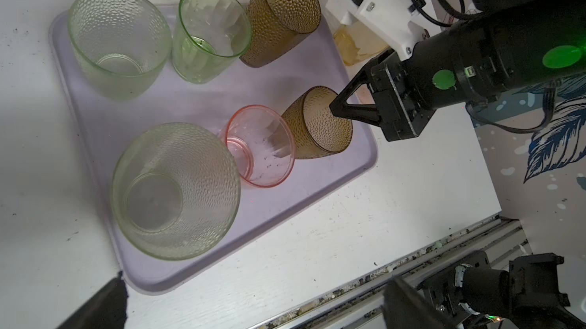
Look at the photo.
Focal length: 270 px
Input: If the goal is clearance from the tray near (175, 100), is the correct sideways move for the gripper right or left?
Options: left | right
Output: right
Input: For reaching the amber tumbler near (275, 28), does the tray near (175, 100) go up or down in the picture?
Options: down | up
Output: up
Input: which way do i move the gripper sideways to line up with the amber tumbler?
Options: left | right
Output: right
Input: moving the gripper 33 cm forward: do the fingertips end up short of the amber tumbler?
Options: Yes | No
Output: No
